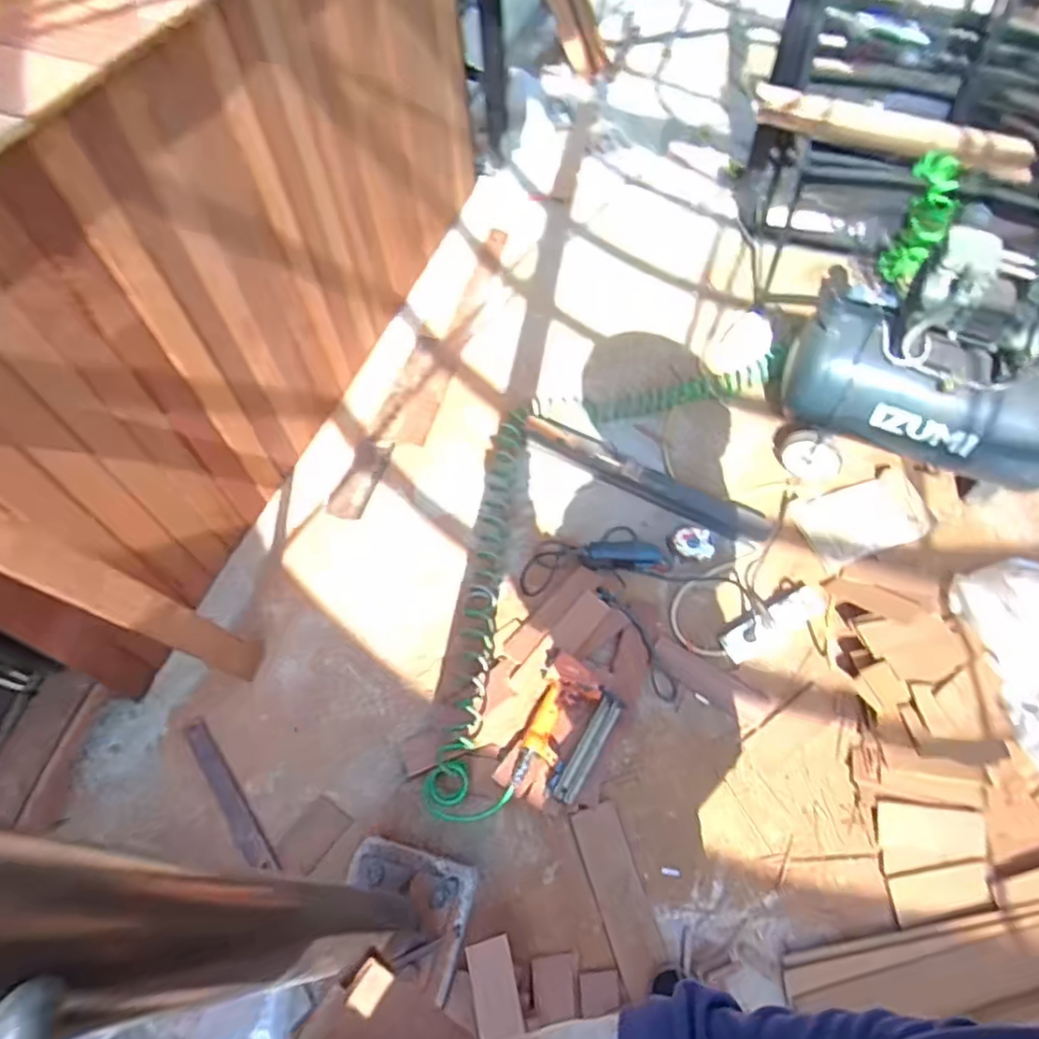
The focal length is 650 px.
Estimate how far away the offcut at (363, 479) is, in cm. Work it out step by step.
Edge pixels: (381, 442), (339, 519)
Real size ≈ 20.3 cm
Size in pixels = √((381 − 339)² + (519 − 442)²) = 88 px
Depth = focal length × real size ÷ size in pixels = 650 × 20.3 ÷ 88 = 149.9 cm
